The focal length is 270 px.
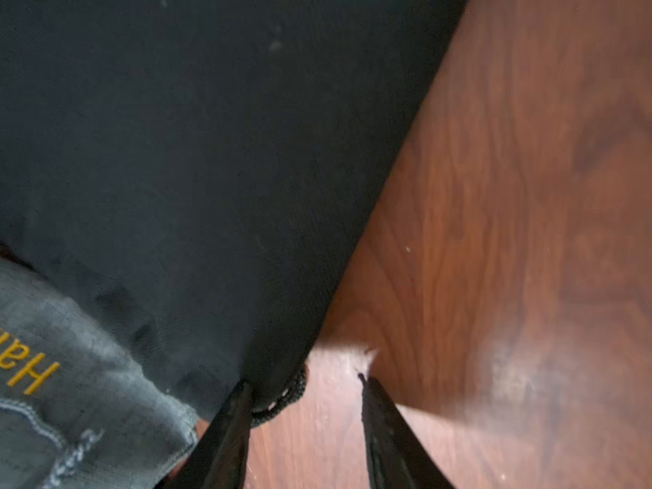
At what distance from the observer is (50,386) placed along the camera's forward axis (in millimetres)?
105

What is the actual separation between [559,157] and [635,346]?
4.8 centimetres

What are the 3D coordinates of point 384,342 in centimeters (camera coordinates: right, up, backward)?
(1.8, -2.9, -9.1)

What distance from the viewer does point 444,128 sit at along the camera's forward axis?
7.1 centimetres

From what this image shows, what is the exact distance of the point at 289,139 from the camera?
0.259 feet

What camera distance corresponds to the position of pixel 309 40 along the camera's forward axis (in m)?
0.070

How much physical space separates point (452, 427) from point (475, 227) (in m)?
0.061

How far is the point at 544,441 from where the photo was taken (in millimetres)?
85

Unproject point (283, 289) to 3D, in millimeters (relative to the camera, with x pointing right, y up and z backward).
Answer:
(-15, -14, -92)

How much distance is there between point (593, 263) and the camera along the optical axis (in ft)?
0.232

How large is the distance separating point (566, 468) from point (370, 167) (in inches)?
3.89

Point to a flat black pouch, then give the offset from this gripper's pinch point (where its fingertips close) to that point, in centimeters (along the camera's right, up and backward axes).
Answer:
[184, 147], offset (-4.2, 7.9, 0.7)

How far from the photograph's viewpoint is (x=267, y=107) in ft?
0.256

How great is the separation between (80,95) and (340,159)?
0.334 ft

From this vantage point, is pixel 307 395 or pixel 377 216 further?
pixel 307 395

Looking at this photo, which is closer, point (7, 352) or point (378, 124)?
point (378, 124)

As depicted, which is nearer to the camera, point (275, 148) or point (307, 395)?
point (275, 148)

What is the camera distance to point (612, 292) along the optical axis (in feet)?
0.233
